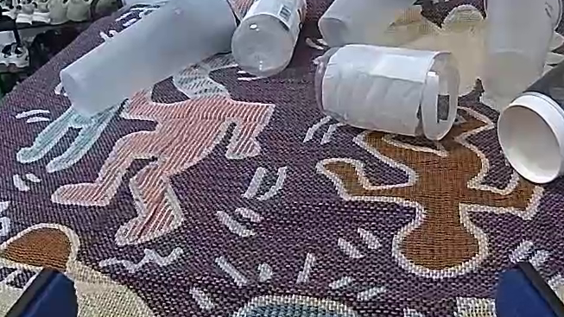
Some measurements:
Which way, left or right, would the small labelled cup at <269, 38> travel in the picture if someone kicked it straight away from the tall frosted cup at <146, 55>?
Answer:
right
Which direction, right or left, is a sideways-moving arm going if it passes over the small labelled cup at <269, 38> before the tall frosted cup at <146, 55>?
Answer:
left
